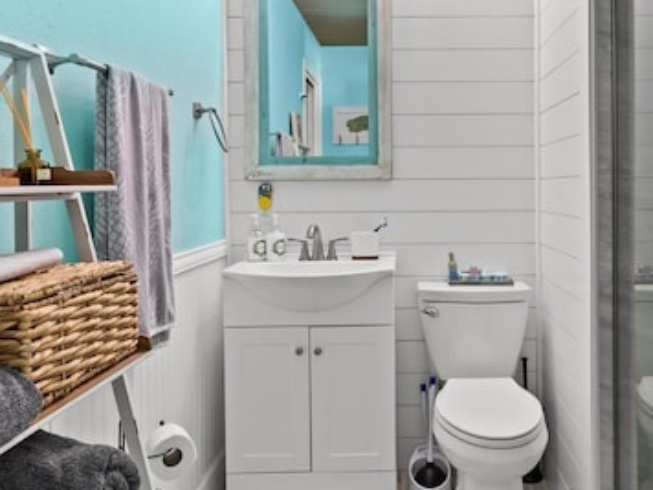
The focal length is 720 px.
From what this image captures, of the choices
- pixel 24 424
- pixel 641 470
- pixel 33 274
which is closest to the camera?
pixel 24 424

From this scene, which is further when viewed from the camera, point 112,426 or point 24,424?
point 112,426

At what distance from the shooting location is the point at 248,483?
2668mm

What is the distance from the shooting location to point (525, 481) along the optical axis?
282cm

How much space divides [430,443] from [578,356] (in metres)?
0.76

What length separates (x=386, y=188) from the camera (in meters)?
2.96

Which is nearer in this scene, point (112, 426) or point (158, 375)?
point (112, 426)

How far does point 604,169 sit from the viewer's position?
6.69 feet

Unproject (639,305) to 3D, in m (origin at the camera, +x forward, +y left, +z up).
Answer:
(1.96, -0.88, -0.17)

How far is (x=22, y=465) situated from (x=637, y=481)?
164 cm

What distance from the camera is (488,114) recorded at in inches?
114

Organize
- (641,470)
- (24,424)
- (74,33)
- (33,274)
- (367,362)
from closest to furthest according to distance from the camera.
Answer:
(24,424)
(33,274)
(74,33)
(641,470)
(367,362)

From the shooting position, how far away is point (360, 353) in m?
2.58

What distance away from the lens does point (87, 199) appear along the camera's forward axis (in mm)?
1698

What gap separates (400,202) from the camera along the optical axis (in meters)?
2.96

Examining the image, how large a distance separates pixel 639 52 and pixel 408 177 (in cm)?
121

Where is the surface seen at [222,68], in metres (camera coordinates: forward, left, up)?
(2.91, 0.42, 0.72)

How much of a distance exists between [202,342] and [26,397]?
1.67 metres

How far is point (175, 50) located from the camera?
7.54ft

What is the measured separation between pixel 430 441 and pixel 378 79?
144cm

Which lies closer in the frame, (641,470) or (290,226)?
(641,470)

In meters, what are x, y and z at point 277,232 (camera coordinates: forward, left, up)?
(2.91, 0.19, 0.06)

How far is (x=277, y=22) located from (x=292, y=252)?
960 mm
